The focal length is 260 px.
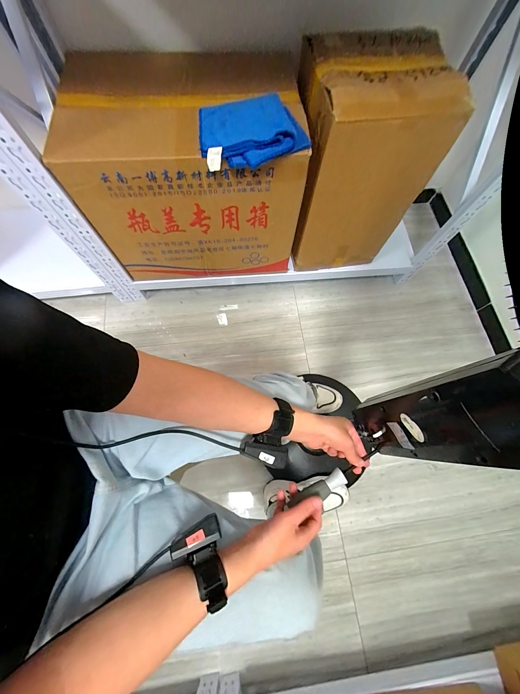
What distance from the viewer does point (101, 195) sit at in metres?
0.631

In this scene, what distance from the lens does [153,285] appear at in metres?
1.006

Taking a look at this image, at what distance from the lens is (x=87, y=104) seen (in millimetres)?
606

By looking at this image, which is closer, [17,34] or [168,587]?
[168,587]

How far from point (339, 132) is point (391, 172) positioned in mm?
202

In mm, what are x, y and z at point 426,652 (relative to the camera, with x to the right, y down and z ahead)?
(502, 921, 781)

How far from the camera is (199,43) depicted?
2.252ft

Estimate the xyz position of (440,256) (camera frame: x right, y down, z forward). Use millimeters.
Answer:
(867, -436, 1241)

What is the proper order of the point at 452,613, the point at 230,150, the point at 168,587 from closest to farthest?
the point at 168,587 < the point at 230,150 < the point at 452,613

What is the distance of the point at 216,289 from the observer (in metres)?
1.124

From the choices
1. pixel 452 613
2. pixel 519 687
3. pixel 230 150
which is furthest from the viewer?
pixel 452 613

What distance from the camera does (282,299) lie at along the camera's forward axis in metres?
1.130

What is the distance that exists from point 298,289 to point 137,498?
3.154 feet

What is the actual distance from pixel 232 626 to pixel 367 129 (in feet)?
2.942

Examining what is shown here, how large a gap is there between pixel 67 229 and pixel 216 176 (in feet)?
1.513

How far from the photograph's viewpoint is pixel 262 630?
34.8 cm

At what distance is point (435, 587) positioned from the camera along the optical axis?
0.843 m

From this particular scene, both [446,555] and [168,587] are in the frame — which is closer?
[168,587]

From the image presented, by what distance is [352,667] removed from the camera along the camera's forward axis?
767 mm

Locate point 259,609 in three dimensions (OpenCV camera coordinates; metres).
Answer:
(0.000, 0.355, 0.351)

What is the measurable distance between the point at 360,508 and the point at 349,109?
111.6 centimetres

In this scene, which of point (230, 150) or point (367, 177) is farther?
point (367, 177)

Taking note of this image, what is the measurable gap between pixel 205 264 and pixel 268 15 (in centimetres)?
59.1
